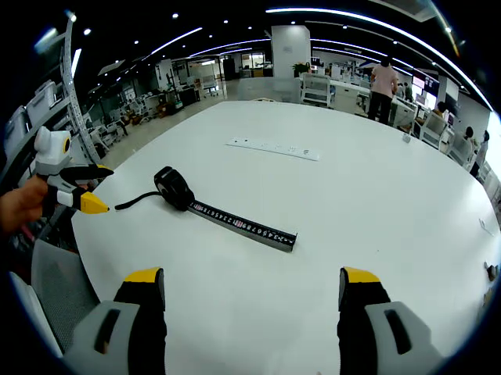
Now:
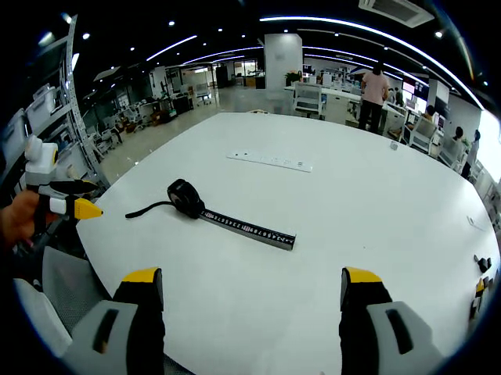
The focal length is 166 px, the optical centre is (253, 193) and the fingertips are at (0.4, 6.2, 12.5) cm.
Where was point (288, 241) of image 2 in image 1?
[287, 240]
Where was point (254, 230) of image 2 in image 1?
[247, 226]
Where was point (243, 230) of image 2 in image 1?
[235, 226]
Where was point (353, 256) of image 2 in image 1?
[355, 257]
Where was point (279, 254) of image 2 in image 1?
[277, 254]
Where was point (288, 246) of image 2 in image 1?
[288, 247]
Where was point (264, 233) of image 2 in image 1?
[259, 230]
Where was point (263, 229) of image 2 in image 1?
[258, 225]
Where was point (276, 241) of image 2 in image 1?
[273, 241]
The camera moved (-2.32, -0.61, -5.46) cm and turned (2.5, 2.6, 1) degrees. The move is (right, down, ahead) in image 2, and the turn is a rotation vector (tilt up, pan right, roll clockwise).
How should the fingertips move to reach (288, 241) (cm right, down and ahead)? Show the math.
In image 1: (287, 240)
Lens distortion: small
With the camera's turn undone = (287, 240) rotated by (-2.5, -2.6, -1) degrees = (280, 247)
Disparity in x = 280 - 288 = -8 px, too small to triangulate
Depth ~ 30.3 cm
Right of the camera ~ 6.6 cm
Down from the camera ~ 9.1 cm
From the fingertips = (right, down, depth) - fingertips = (6.6, 9.1, 30.3) - (0.4, 6.2, 12.5) = (6.2, 2.9, 17.8) cm
Between the fingers? no
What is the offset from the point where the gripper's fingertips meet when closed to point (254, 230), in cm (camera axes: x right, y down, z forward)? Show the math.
In image 1: (247, 226)
Lens distortion: small
With the camera's turn undone = (247, 226) rotated by (-2.5, -2.6, -1) degrees = (240, 234)
Disparity in x = 240 - 254 = -14 px
Pixels from centre = 240 - 253 = -13 px
Depth = (focal length * move right - pixels from centre * move ahead) / disparity = (166 * (-2.32) - (-13) * (-5.46)) / (-14) = (-385.12 - 70.98) / (-14) = -456.1 / (-14) = 32.6 cm
Right of the camera ~ 0.1 cm
Down from the camera ~ 7.5 cm
From the fingertips = (right, down, depth) - fingertips = (0.1, 7.5, 32.6) - (0.4, 6.2, 12.5) = (-0.3, 1.3, 20.1) cm
Between the fingers? no
